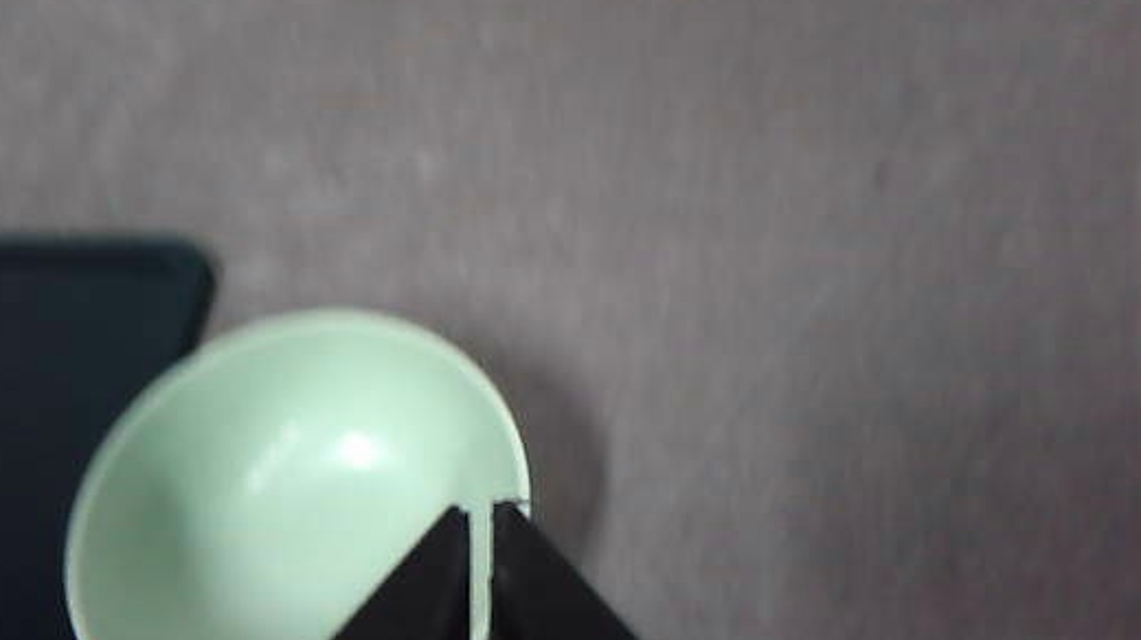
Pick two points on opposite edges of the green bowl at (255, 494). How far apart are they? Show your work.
True size ≈ 13.9 cm
Edge pixels: (66, 591), (518, 436)
Size in pixels = sqrt((518 - 66)^2 + (591 - 436)^2) = 478 px
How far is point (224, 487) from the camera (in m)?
0.358
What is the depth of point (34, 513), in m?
0.357
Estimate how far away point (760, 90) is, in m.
0.433
